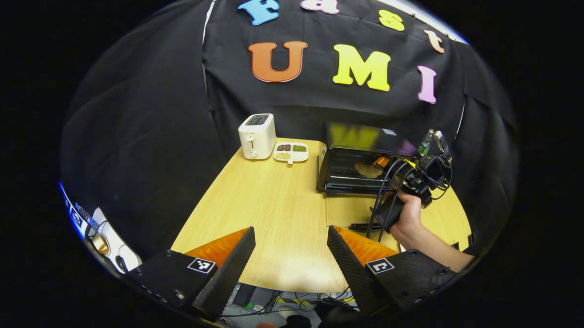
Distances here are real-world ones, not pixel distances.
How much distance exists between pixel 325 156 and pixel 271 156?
0.31 m

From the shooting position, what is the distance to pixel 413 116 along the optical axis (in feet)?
2.13

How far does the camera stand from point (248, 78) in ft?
2.19

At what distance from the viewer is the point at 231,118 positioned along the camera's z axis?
31.53 inches

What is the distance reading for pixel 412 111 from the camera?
0.64m

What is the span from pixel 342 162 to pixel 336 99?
47.8 cm

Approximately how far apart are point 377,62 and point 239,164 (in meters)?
0.89

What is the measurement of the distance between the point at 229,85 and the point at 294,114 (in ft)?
1.30

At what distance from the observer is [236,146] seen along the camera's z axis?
909mm

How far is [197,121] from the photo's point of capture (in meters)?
0.66

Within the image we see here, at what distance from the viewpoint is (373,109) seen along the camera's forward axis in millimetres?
702

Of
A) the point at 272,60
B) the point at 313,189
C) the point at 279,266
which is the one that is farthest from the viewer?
the point at 272,60

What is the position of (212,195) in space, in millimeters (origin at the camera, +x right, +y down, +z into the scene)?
(-261, 118, 451)

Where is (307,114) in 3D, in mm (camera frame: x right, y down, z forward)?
(81, -296, 775)

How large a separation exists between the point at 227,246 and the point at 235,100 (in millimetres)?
826

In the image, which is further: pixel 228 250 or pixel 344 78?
pixel 344 78

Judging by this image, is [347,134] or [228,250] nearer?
[228,250]

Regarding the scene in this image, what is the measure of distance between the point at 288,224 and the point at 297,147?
1.347ft

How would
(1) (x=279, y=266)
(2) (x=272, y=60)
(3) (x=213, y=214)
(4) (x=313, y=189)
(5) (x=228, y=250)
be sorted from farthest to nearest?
1. (2) (x=272, y=60)
2. (4) (x=313, y=189)
3. (3) (x=213, y=214)
4. (1) (x=279, y=266)
5. (5) (x=228, y=250)

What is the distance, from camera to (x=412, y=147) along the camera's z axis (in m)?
0.40

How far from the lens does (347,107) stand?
2.384 ft

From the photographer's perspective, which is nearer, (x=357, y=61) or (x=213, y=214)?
(x=213, y=214)

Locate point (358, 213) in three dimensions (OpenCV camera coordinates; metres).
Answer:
(0.203, 0.173, 0.418)
